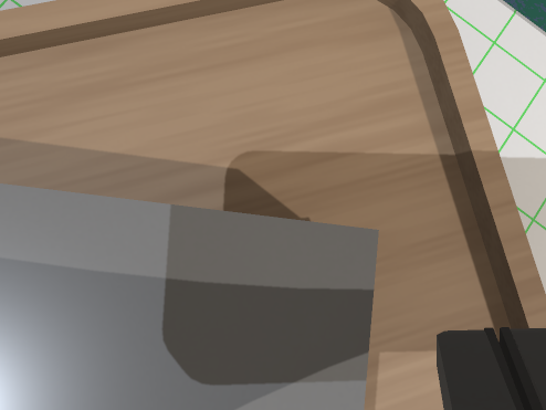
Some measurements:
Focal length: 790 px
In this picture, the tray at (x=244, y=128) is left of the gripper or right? left
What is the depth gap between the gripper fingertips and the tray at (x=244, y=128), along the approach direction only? 46 mm
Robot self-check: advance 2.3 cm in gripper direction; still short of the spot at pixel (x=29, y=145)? yes
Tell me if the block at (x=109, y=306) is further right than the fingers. no
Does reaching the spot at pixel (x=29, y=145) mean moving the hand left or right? left
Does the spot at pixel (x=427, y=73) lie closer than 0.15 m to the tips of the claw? yes
